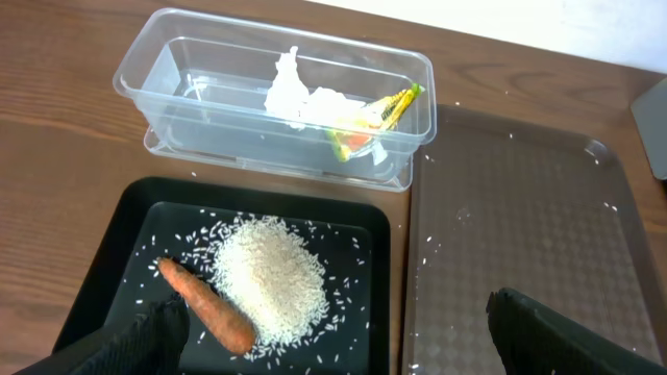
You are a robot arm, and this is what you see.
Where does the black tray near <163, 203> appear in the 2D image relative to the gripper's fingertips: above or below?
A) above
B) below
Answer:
A) above
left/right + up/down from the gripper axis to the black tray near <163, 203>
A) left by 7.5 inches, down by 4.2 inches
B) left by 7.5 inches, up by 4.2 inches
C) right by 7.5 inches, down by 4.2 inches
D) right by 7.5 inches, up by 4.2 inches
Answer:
A) left by 7.5 inches, down by 4.2 inches
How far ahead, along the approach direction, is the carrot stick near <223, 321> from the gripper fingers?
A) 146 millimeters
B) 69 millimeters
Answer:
A) 146 millimeters
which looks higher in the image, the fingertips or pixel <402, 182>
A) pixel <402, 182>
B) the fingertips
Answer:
A) pixel <402, 182>
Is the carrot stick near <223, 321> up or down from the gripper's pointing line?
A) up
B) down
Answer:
B) down
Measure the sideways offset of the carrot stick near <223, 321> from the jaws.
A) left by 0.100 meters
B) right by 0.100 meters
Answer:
A) left by 0.100 meters
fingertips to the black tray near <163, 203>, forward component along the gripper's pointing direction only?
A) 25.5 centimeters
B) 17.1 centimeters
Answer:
A) 25.5 centimeters
